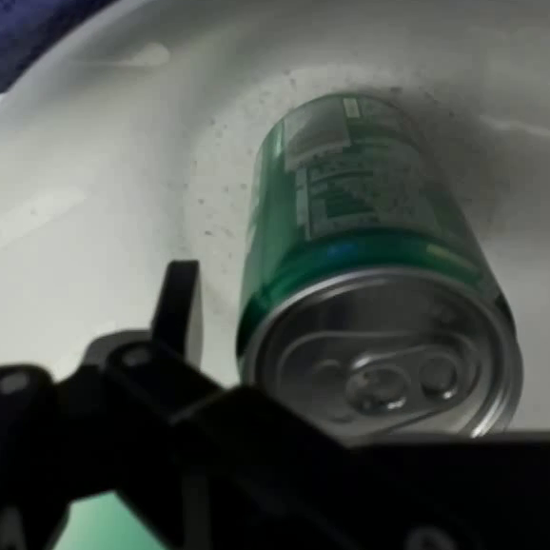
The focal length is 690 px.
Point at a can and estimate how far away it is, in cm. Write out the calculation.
Location: (370, 251)
Endpoints: (244, 270), (485, 259)
Span in the image = sqrt((485 - 244)**2 + (270 - 259)**2) = 241 px
Actual span ~ 5.0 cm
Depth = focal length * actual span / span in the image = 690 * 5.0 / 241 = 14.3 cm
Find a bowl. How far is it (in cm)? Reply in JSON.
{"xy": [60, 206], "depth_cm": 20.4}
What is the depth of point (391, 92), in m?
0.218
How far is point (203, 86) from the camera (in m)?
0.213
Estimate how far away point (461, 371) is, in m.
0.136
